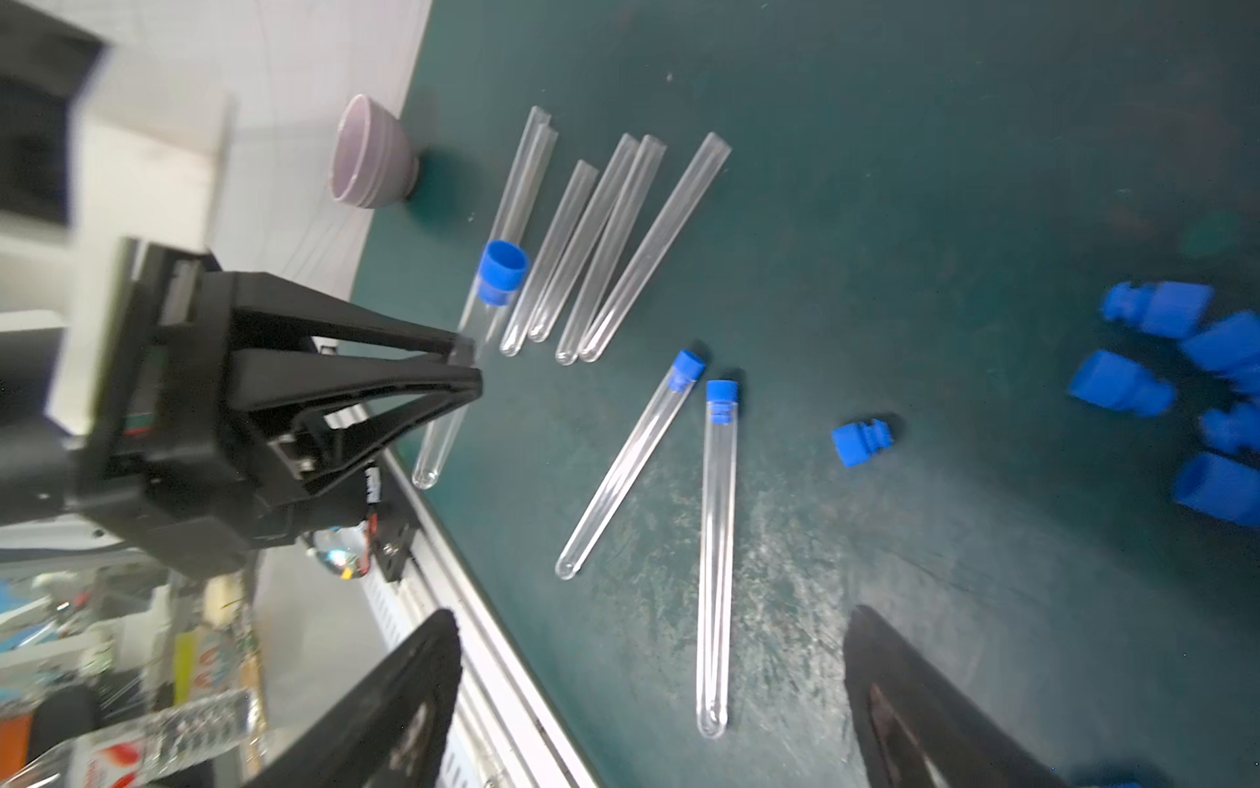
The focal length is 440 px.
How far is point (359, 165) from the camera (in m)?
0.479
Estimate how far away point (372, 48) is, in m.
0.581
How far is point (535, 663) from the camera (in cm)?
30.4
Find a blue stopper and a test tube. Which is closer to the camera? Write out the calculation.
Blue stopper: at (1113, 381), depth ≈ 14.2 cm
Test tube: at (684, 373), depth ≈ 24.7 cm
Comparison: 14.2 < 24.7
Closer: blue stopper
